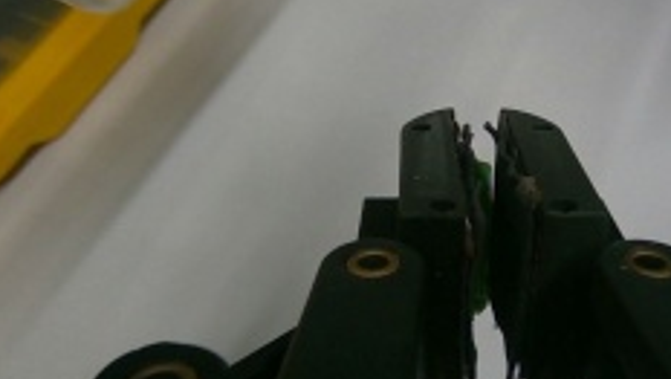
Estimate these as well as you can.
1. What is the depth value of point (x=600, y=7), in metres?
0.257m.
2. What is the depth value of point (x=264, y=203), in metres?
0.231m.
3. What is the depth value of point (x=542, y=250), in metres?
0.075m.
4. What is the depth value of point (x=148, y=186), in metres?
0.239m.
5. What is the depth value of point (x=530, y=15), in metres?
0.258m.
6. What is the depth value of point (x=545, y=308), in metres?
0.077m.
